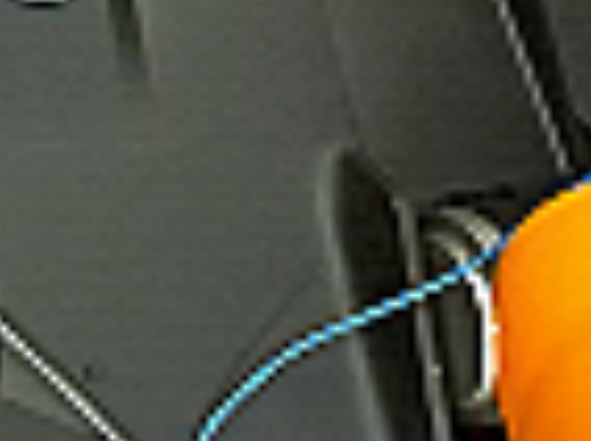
**Say whether the spot at pixel (203,12) is located less than 250 millimeters from the camera that shot this. (Y/N)**
N

**Say whether the spot at pixel (112,336) is located less than 900 millimeters from the camera that shot this. (Y/N)**
Y

**Say whether the spot at pixel (220,178) is located less than 300 millimeters from the camera that shot this. (Y/N)**
N

**Say whether the spot at pixel (303,162) is located less than 300 millimeters from the camera that shot this. (Y/N)**
N

**Say whether the spot at pixel (478,237) is located less than 600 millimeters from the camera that shot this. (Y/N)**
Y

**Say whether the spot at pixel (87,120) is located less than 200 millimeters from the camera that shot this. (Y/N)**
N

